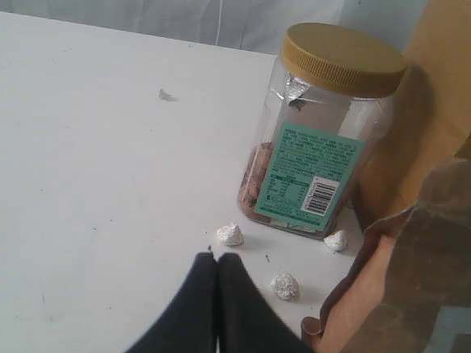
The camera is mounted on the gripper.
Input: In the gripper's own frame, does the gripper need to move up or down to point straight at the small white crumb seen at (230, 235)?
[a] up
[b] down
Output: b
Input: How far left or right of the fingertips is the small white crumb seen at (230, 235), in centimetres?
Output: 1.3 centimetres right.
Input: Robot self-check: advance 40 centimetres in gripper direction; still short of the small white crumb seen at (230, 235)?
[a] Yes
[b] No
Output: b
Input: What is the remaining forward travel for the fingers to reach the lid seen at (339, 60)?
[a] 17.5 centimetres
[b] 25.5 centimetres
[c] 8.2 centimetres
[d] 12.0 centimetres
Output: a
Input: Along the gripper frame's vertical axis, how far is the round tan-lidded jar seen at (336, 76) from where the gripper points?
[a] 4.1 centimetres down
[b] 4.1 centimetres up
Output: b
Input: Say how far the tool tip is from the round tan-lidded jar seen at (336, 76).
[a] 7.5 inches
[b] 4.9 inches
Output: a
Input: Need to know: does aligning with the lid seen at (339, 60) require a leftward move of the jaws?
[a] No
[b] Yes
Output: a
